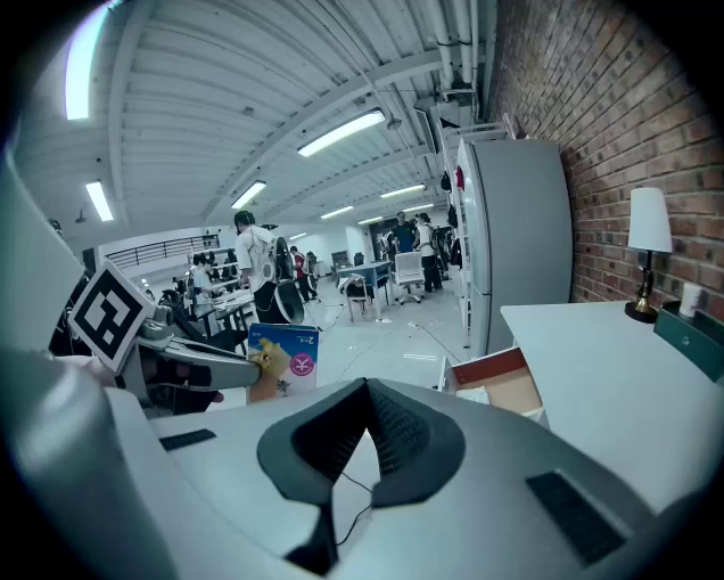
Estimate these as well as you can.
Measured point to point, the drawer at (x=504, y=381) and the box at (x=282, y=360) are 137 centimetres apart.
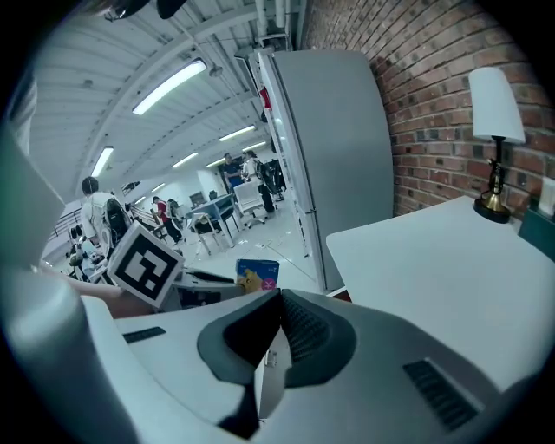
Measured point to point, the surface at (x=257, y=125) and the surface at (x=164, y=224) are 776 centimetres apart.
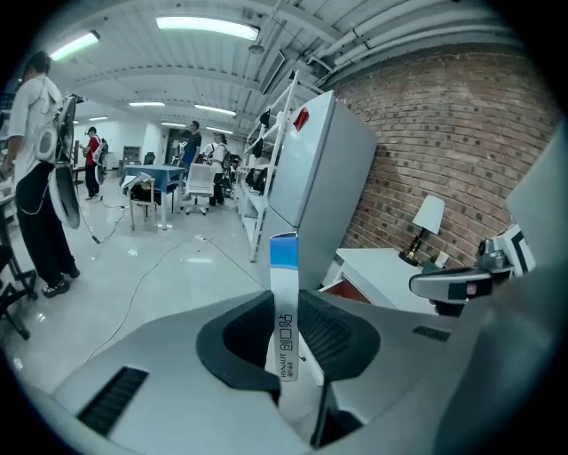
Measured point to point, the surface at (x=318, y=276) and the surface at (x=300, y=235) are 101 centimetres apart.
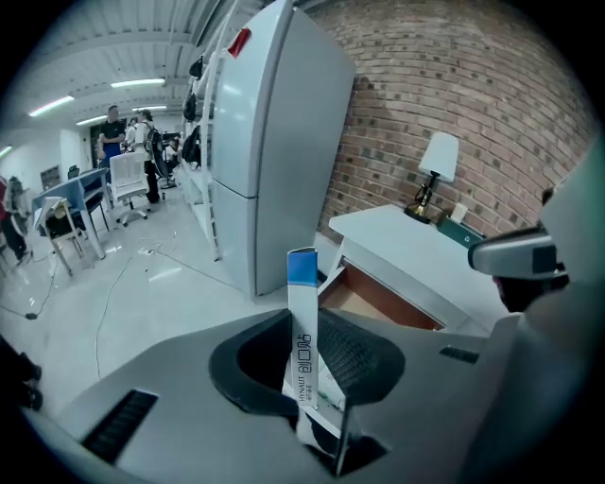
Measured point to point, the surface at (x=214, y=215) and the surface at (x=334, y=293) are 164 centimetres apart.
